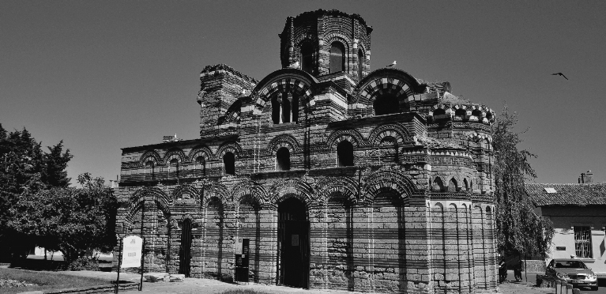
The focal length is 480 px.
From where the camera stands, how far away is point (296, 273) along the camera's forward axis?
16.4 meters

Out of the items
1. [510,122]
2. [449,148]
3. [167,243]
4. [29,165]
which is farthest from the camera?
[29,165]

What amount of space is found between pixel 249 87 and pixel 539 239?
15708mm

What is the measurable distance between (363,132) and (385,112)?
288 cm

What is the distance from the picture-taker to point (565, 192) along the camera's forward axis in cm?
3005

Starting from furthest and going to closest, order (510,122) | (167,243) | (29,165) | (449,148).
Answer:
(29,165) → (510,122) → (167,243) → (449,148)

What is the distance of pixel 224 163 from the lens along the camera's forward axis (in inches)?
739

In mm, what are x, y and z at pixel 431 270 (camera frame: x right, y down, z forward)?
(3832, 3678, 14466)

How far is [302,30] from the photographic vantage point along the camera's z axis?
21.7m

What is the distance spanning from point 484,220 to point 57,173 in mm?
27030

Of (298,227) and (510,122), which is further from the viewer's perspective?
(510,122)

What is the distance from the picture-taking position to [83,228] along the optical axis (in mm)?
20579

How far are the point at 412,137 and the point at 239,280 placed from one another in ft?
25.6

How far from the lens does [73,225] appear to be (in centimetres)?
2043

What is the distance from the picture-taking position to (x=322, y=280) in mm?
15766

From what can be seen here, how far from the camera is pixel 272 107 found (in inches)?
732

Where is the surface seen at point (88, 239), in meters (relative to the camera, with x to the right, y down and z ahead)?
(-9.55, 4.09, 21.32)

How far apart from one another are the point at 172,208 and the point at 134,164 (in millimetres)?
3081

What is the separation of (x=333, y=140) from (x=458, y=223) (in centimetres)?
478

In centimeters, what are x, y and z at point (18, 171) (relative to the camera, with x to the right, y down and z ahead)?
(-1706, 144, 2866)

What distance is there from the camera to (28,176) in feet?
93.9

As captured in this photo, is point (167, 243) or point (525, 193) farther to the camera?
point (525, 193)

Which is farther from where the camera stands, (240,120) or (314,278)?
(240,120)
